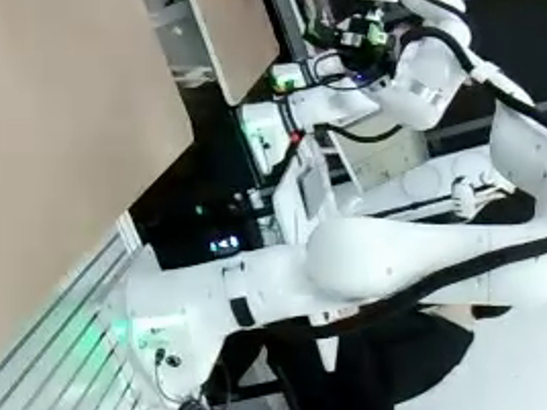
From the camera's point of view, is the spot at pixel (1, 15) more than 0.5 metres away? Yep
Find the distance between the spot at pixel (243, 25) and the camera. I need it in metres. 2.45
Where along the depth axis is the spot at pixel (311, 107), counting from the camera? I need it in metres. 2.17
Depth of the spot at pixel (525, 49) from the viewer? I need it in metres. 4.61
please estimate depth for the spot at pixel (480, 270)
I need it in metres. 0.93
